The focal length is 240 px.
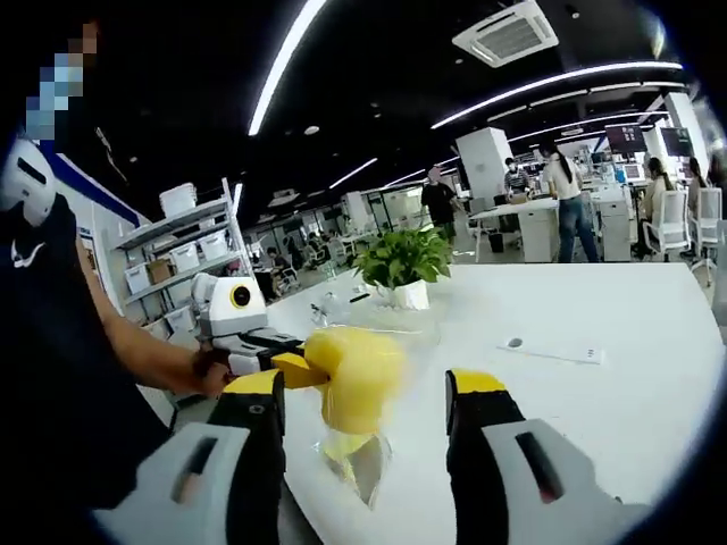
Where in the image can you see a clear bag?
(361, 460)

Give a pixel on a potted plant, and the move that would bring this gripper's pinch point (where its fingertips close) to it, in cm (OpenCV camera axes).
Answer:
(400,262), offset (11.0, -7.9, 68.7)

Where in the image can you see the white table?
[612,409]

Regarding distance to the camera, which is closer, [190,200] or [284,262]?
[190,200]

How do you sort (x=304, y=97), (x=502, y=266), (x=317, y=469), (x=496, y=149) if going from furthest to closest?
(x=496, y=149) → (x=304, y=97) → (x=502, y=266) → (x=317, y=469)

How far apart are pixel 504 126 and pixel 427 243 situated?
17.453 feet

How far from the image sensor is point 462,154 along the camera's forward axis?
453.4 cm

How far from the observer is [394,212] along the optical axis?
5618 mm

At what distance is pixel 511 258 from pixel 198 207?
161.49 inches

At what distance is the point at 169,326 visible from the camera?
176.0 centimetres

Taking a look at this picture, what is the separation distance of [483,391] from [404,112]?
4.100 metres

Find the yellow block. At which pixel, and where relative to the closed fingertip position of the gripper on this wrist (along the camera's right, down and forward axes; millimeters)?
(352, 374), offset (-18, 2, -6)

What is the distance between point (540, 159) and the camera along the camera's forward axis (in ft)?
13.124

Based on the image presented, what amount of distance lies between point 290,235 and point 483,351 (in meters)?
5.778

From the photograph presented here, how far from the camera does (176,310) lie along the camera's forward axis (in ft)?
5.969

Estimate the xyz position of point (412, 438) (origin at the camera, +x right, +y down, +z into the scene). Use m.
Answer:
(0.089, 0.313, 0.356)

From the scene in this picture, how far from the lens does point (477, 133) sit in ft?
13.271

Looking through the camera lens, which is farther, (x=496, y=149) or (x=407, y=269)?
(x=496, y=149)

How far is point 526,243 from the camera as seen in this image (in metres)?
2.592

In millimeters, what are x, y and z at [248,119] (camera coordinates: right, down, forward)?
(-1456, -1877, 2307)

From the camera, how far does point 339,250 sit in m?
5.995
